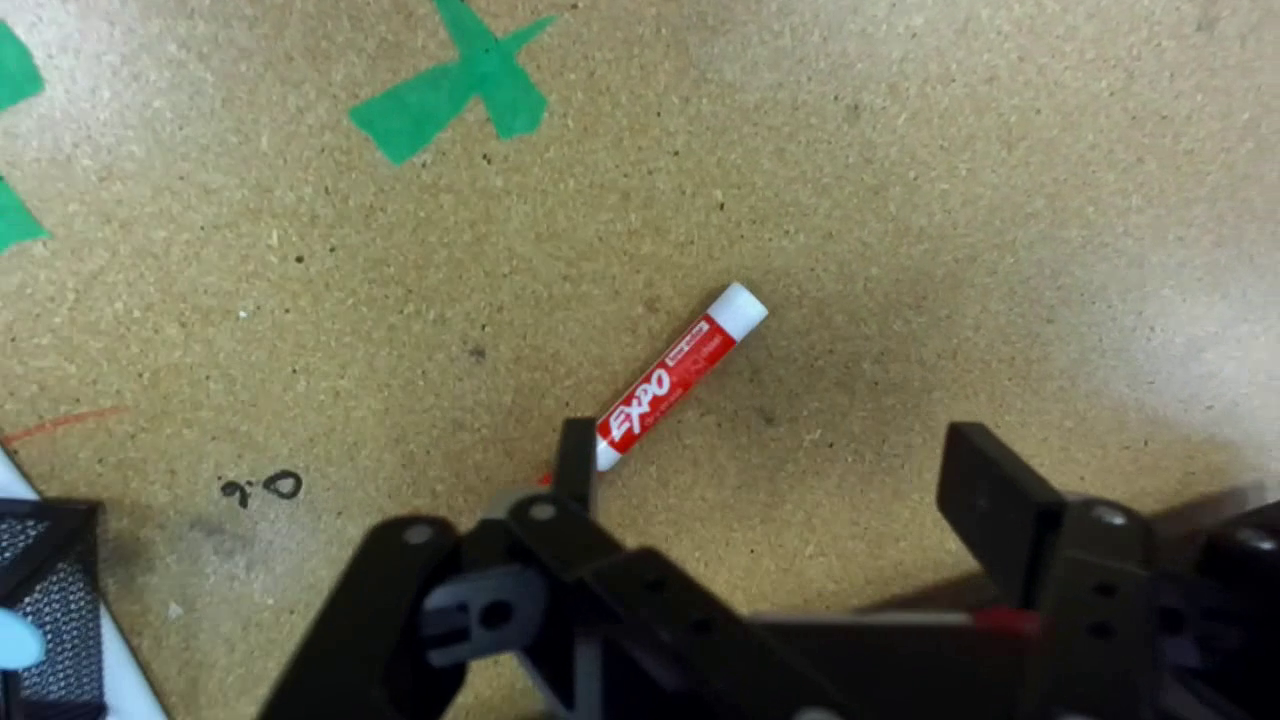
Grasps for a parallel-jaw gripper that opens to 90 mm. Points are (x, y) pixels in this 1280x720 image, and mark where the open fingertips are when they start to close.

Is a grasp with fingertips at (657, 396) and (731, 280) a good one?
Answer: No

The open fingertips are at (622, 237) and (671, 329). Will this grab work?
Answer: No

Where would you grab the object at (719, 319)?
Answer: [[637, 336], [702, 391]]

